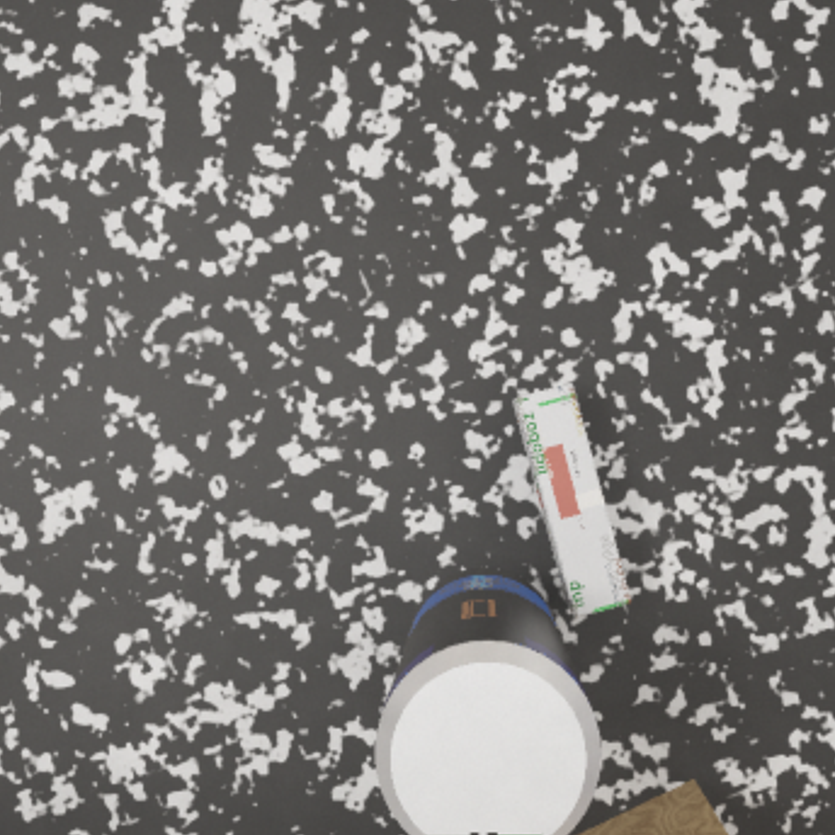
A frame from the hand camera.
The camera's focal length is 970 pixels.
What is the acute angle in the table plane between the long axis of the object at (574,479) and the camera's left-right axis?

75 deg.

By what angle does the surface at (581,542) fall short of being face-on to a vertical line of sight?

0 deg.

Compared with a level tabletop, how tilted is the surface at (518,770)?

0 deg.

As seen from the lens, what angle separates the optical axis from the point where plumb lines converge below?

4 deg.

